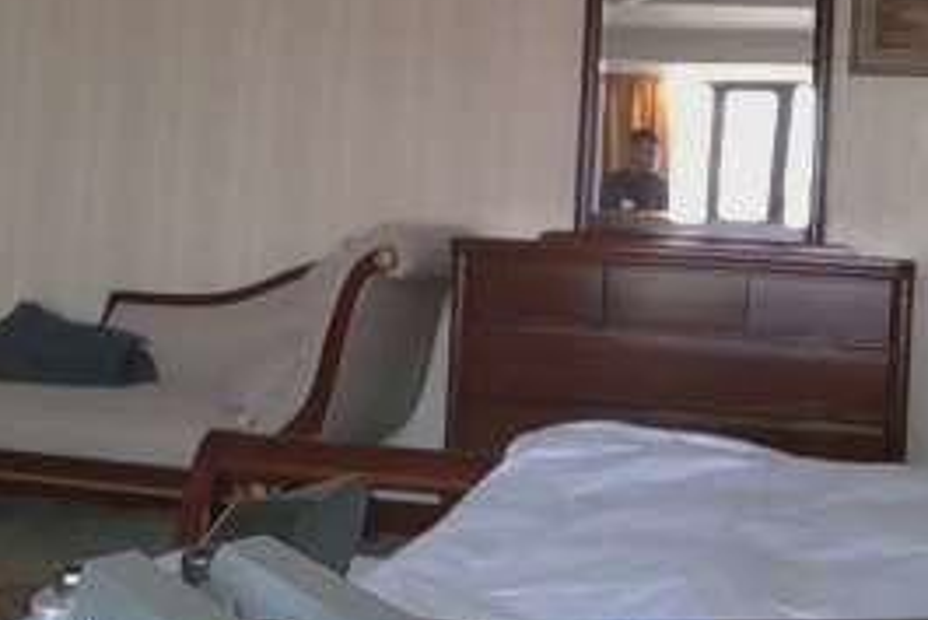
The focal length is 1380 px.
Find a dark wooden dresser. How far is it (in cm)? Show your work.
Location: (779, 345)
Endpoints: (453, 344), (908, 348)
Apparent size = √((908 − 453)² + (348 − 344)²) = 455 px
True size ≈ 108.8 cm
Depth = focal length × true size ÷ apparent size = 1380 × 108.8 ÷ 455 = 330.0 cm
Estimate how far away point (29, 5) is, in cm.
407.6
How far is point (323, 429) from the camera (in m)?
3.18
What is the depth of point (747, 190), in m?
3.67
